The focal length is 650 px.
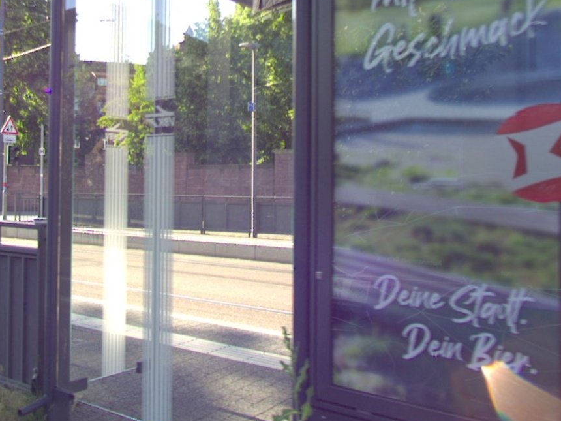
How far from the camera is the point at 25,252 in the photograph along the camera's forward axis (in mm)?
14343

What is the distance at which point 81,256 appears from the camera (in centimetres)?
1383

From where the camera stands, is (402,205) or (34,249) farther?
(34,249)

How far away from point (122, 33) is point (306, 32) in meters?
1.43

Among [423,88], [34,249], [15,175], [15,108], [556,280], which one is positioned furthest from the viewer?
[15,108]

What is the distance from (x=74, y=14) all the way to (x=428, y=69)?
176 centimetres

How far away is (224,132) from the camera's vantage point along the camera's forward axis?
29775 mm

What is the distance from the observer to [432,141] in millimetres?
2143

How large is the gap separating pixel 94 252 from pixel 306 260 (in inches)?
201

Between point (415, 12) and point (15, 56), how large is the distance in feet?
133

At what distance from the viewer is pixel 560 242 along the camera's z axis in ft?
41.7

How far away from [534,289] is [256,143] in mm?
7374

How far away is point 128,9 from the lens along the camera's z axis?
3332 mm

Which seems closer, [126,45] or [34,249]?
[126,45]

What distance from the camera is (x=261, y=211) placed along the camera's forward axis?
15928 millimetres

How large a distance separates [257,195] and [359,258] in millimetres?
4428

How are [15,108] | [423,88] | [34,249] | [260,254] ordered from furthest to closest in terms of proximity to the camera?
1. [15,108]
2. [34,249]
3. [260,254]
4. [423,88]

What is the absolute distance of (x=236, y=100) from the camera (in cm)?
2927

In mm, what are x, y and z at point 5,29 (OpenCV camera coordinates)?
(-14970, -9593, 33105)

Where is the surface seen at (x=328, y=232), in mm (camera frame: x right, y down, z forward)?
(994, 464, 15035)

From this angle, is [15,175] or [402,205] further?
[15,175]

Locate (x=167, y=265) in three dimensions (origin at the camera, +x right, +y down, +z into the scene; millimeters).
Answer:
(-2181, 1026, 12416)

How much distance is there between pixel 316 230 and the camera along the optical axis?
49.7 feet
